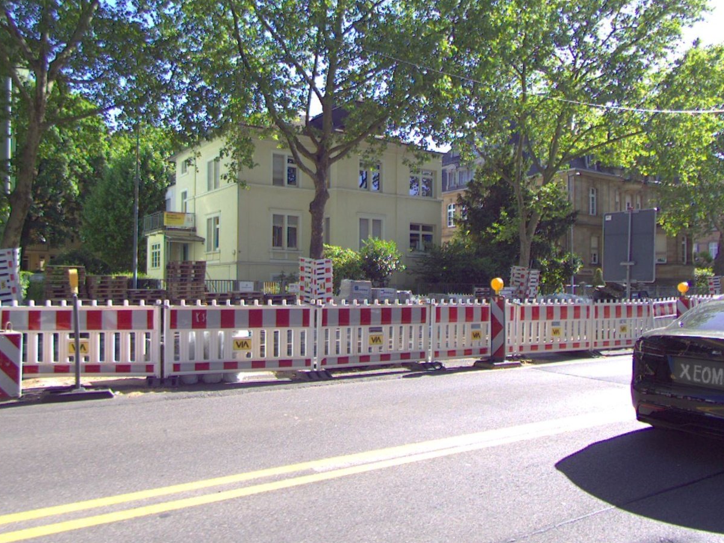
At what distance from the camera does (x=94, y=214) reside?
157 ft

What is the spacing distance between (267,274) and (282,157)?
22.0 feet

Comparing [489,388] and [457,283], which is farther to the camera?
[457,283]

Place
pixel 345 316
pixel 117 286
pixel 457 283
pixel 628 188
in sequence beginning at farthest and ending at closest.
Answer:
pixel 628 188
pixel 457 283
pixel 117 286
pixel 345 316

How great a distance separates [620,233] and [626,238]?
25 centimetres

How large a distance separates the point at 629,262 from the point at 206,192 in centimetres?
2676

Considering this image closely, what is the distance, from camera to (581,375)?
9.29 meters

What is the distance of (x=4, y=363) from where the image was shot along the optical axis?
6.46 metres

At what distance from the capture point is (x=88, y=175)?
200 ft

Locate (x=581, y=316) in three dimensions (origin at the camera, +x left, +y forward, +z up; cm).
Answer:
(-436, 1248, -86)

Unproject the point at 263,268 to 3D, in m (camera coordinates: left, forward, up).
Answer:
(5.70, 33.64, 0.16)

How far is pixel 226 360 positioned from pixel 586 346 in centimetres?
776

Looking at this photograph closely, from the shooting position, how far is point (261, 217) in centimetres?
3365

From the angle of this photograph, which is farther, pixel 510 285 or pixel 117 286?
pixel 510 285

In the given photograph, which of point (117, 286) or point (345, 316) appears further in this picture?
point (117, 286)

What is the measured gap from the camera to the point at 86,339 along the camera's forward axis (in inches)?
687

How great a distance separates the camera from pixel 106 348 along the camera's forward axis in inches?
664

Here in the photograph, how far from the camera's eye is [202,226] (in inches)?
1422

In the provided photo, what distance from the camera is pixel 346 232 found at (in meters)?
35.5

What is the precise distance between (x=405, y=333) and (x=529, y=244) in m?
19.4

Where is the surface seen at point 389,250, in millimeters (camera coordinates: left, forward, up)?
(-1646, 37553, 1262)

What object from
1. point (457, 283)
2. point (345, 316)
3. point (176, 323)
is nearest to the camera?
point (176, 323)

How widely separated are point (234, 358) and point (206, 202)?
29196 mm
